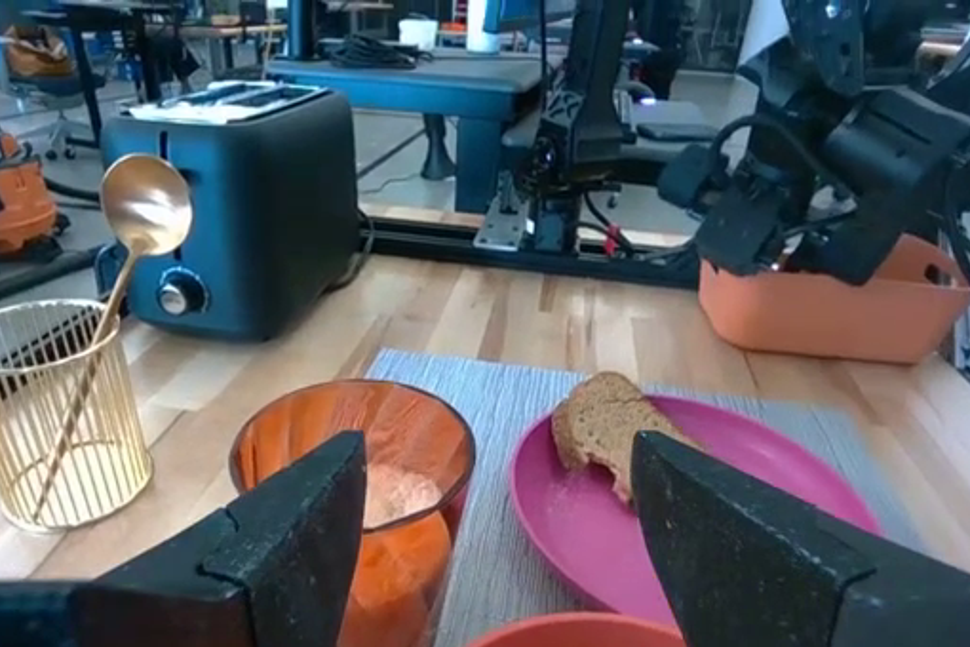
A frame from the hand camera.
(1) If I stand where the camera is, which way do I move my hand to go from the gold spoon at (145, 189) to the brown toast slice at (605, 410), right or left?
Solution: right
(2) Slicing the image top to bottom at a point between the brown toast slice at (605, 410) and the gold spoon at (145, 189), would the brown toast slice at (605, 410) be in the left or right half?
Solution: right
